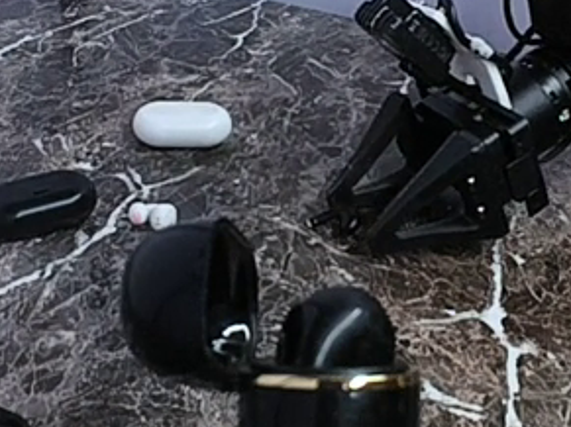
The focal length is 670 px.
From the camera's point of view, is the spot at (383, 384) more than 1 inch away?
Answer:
yep
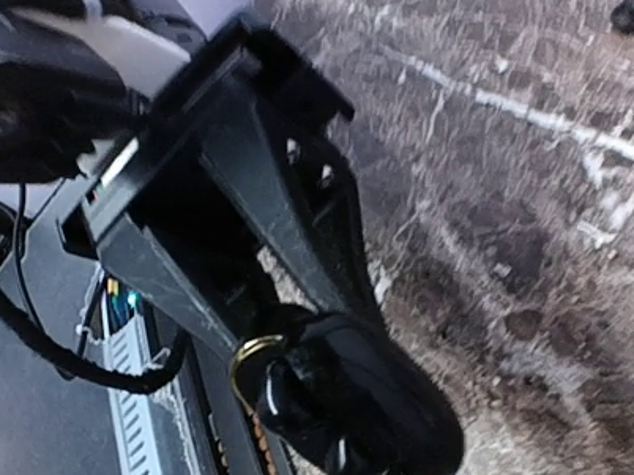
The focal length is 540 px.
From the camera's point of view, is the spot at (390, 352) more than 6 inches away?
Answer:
nope
